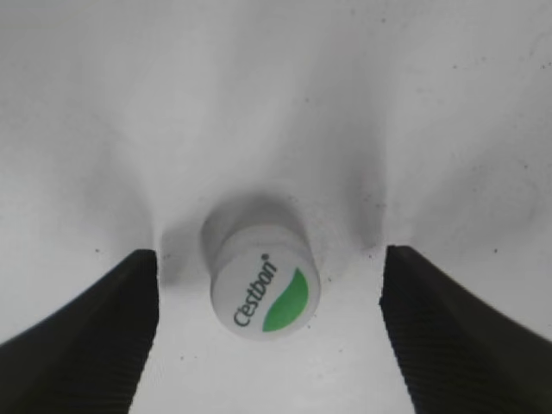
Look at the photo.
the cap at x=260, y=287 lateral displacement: Left: 4 mm
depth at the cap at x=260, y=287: 113 mm
